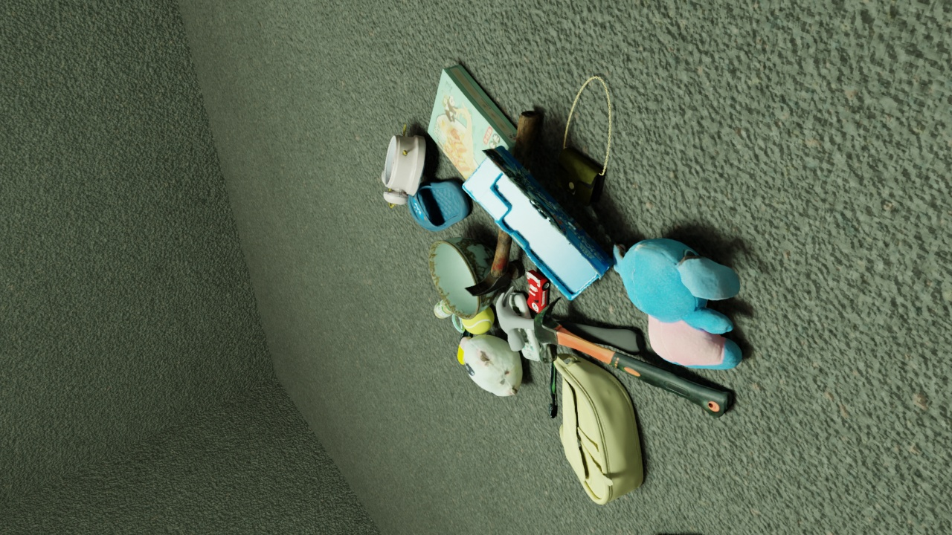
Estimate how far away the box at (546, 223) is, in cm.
98.4
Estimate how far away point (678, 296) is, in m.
0.828
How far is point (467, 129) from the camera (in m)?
1.118
